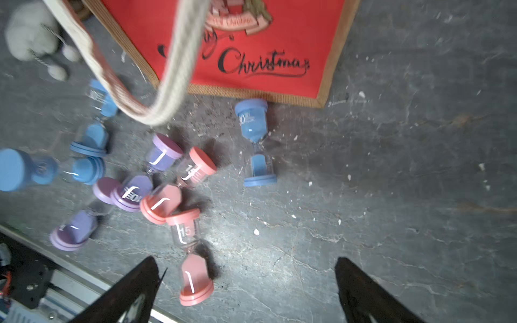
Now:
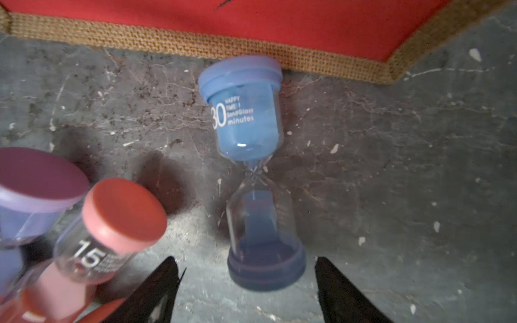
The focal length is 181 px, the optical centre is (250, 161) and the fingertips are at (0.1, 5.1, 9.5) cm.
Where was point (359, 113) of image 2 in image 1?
[307, 121]
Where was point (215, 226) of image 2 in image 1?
[237, 174]
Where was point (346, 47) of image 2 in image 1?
[297, 93]
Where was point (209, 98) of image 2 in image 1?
[238, 113]
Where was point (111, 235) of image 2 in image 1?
[200, 162]
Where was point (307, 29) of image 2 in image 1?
[279, 86]
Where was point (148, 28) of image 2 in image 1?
[214, 86]
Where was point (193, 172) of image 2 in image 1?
[229, 148]
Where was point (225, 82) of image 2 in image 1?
[244, 107]
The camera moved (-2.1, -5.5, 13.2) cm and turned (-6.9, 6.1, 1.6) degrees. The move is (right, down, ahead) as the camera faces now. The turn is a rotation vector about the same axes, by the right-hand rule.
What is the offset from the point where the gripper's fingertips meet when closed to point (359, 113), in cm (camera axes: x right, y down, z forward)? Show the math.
In image 1: (307, 121)
Lens distortion: small
Without the rotation = (307, 121) rotated by (6.9, -6.1, -1.6) degrees = (287, 97)
Parallax in x = 287 - 359 = -72 px
Pixels from centre = 287 - 250 = 37 px
Depth = (focal length × move right - pixels from centre × move ahead) / parallax = (181 × (-2.1) - 37 × 13.2) / (-72) = (-380.1 - 488.4) / (-72) = -868.5 / (-72) = 12.1 cm
Right of the camera ≈ 7.3 cm
Down from the camera ≈ -3.0 cm
Offset = (right, down, depth) - fingertips = (7.3, -3.0, 12.1) - (0.1, 5.1, 9.5) = (7.2, -8.1, 2.6) cm
Between the fingers? no
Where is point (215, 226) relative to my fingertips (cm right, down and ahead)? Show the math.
In image 1: (237, 174)
Lens distortion: small
Without the rotation = (237, 174) rotated by (6.9, -6.1, -1.6) degrees = (217, 153)
Parallax in y = 153 - 226 = -73 px
Pixels from centre = 153 - 161 = -8 px
Depth = (focal length × move down - pixels from centre × move ahead) / parallax = (181 × (-5.5) - (-8) × 13.2) / (-73) = (-995.5 - (-105.6)) / (-73) = -889.9 / (-73) = 12.2 cm
Right of the camera ≈ -2.3 cm
Down from the camera ≈ 4.1 cm
Offset = (right, down, depth) - fingertips = (-2.3, 4.1, 12.2) - (0.1, 5.1, 9.5) = (-2.4, -1.0, 2.7) cm
Between the fingers? no
